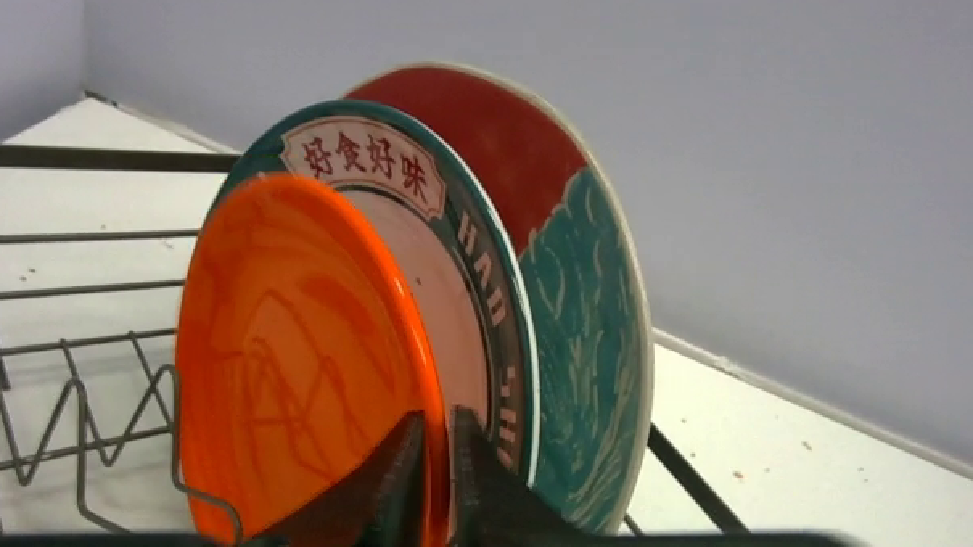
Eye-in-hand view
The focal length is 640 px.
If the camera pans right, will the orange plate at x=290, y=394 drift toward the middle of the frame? No.
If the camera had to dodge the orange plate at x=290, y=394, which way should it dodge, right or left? Right.
